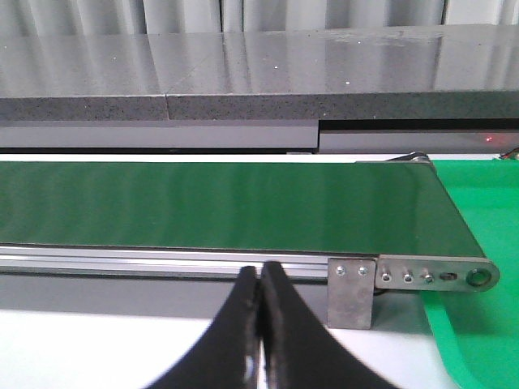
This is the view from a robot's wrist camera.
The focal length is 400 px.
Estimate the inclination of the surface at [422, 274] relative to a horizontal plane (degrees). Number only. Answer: 76
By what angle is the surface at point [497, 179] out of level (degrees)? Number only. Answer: 76
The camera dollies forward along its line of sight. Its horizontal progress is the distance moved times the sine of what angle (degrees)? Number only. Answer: 59
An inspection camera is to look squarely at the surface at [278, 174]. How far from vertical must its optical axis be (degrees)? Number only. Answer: 0
